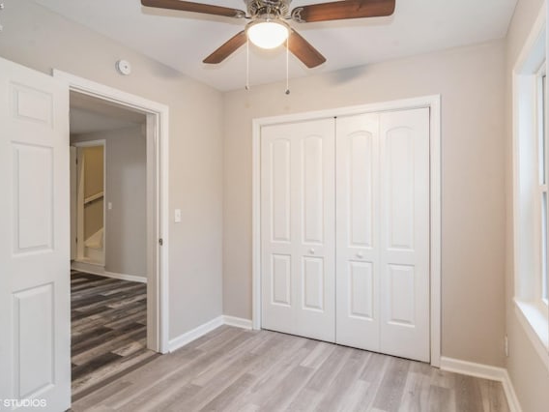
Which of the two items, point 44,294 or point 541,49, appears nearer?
point 541,49

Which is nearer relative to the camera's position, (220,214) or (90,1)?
(90,1)

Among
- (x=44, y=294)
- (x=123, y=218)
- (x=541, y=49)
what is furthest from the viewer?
(x=123, y=218)

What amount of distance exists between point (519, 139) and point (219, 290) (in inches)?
113

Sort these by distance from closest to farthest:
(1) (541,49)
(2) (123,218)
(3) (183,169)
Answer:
(1) (541,49)
(3) (183,169)
(2) (123,218)

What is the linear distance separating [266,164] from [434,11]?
72.4 inches

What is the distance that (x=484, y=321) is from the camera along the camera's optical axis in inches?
93.8

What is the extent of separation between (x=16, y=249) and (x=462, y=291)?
9.68 feet

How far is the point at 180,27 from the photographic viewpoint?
2.20m

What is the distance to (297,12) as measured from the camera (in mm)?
1550

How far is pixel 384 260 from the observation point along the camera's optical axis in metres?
2.72

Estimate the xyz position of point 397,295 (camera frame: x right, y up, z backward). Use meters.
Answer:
(1.03, -0.75, -2.67)

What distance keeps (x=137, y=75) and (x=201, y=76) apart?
0.67 m

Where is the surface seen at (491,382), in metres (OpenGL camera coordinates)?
(1.56, -1.27, -2.30)

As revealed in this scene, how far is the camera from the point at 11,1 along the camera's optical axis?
179cm

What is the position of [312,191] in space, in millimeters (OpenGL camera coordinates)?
(362, 133, -3026)

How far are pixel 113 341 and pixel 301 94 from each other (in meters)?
2.92

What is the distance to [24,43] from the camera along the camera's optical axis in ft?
6.05

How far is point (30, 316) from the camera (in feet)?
5.87

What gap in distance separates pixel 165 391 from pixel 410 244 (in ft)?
7.03

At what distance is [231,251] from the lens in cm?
344

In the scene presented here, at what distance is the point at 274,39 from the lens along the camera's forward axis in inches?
64.9

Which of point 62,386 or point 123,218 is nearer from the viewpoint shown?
point 62,386
